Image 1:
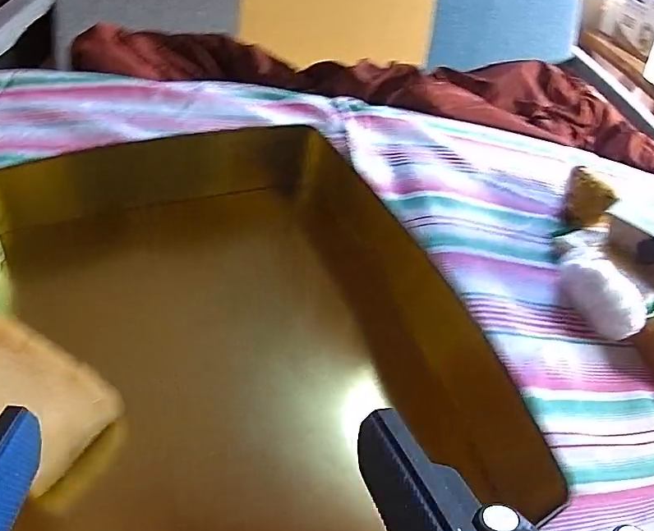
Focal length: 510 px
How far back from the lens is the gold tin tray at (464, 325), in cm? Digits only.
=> 23.9
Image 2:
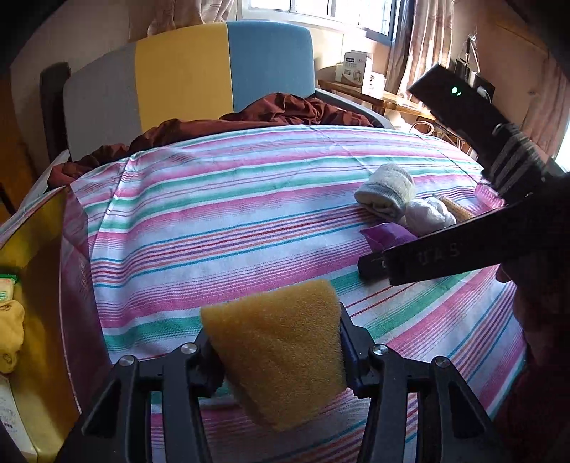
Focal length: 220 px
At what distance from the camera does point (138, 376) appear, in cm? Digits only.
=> 5.9
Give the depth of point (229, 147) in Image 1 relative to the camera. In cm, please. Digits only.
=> 32.2
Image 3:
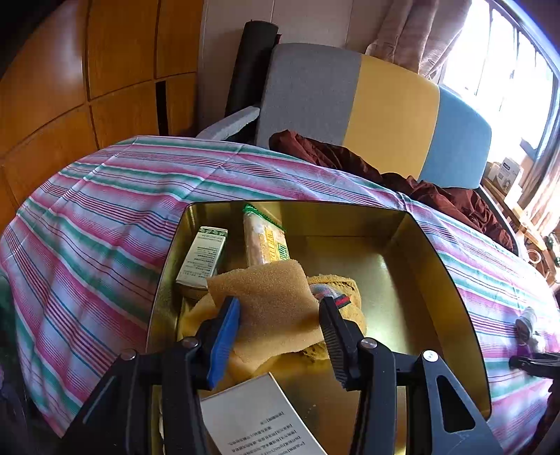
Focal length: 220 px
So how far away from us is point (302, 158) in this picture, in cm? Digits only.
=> 44.6
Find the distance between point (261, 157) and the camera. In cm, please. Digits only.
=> 40.3
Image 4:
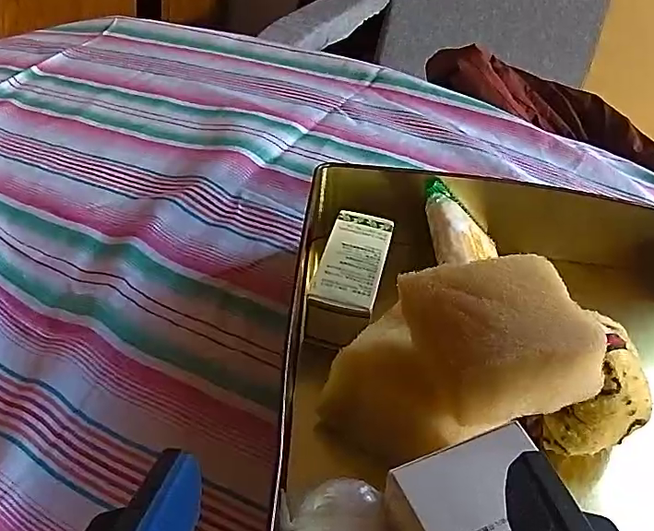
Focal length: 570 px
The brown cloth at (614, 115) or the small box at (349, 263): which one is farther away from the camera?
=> brown cloth
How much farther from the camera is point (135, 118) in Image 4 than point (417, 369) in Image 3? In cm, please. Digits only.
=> 38.5
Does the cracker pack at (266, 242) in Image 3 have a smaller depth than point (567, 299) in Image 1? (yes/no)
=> Yes
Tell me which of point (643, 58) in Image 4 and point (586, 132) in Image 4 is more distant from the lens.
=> point (643, 58) in Image 4
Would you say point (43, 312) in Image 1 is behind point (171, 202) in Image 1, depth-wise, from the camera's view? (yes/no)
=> No
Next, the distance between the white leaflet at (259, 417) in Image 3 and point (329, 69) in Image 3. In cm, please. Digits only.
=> 100.9
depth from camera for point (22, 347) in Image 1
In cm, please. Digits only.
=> 19.2
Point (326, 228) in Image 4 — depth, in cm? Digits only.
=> 31.0
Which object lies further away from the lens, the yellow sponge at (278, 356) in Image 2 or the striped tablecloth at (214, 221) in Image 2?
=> striped tablecloth
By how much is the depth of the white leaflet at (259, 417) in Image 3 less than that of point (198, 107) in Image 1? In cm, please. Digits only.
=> 34.2
